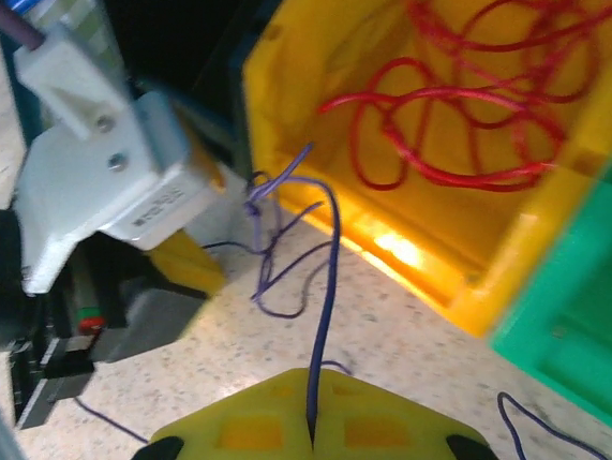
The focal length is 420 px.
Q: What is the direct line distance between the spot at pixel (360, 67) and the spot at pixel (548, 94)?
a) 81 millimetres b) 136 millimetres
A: a
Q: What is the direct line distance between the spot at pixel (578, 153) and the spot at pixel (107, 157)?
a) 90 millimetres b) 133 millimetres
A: b
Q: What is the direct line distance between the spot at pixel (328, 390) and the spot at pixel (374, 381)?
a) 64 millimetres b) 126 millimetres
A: b
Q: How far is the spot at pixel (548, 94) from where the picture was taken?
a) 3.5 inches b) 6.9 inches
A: b
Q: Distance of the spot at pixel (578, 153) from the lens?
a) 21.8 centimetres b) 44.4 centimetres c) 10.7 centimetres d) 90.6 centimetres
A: c
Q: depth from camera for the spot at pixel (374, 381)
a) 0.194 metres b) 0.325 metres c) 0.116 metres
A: a
